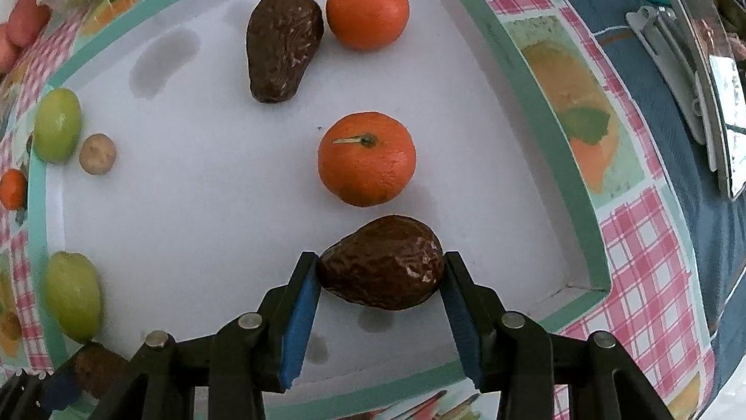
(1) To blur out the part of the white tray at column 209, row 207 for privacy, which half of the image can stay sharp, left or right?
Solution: Right
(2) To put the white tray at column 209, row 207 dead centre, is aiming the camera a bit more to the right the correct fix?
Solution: No
